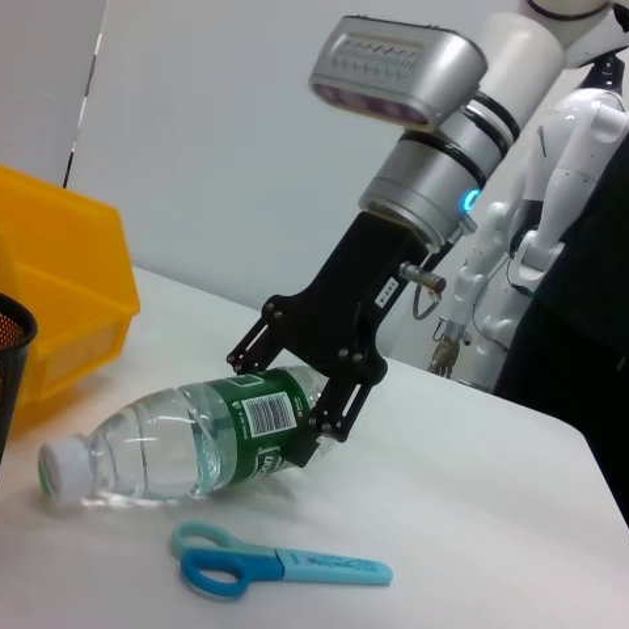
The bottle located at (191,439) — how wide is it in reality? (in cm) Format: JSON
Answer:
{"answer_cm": 5.6}
